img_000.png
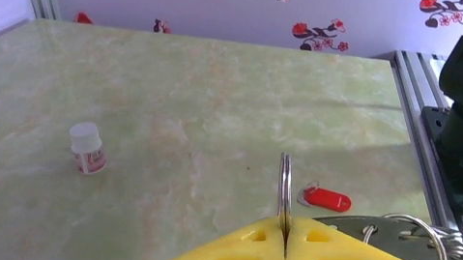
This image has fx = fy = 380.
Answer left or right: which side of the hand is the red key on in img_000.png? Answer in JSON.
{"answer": "right"}
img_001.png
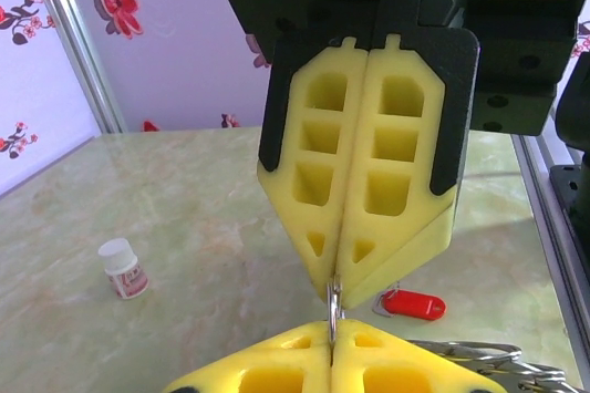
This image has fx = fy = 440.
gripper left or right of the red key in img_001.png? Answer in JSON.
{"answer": "left"}
